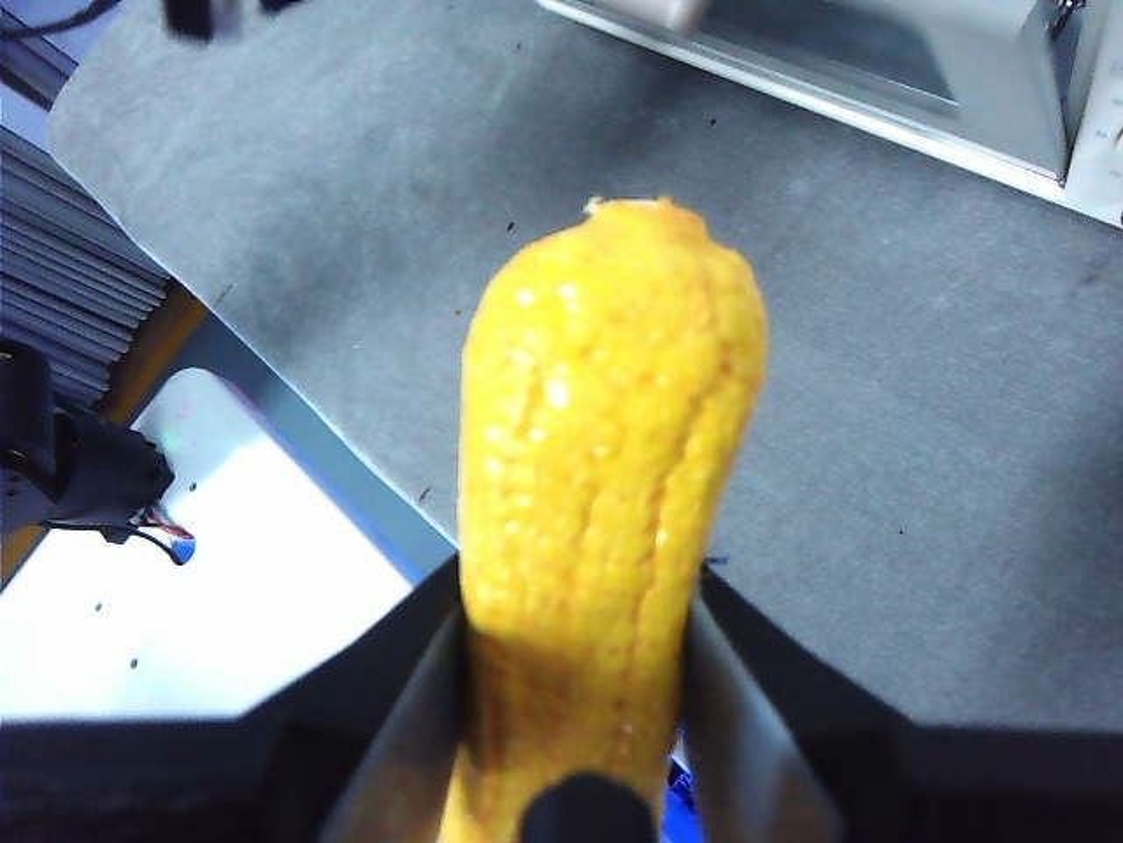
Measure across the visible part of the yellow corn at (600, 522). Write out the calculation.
Physical span: about 3.3 cm
Endpoints: (458, 516), (710, 528)
Span in pixels = sqrt((710 - 458)^2 + (528 - 516)^2) = 252 px
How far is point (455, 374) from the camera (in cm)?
43.8
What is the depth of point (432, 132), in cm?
50.0
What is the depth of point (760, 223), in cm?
39.1
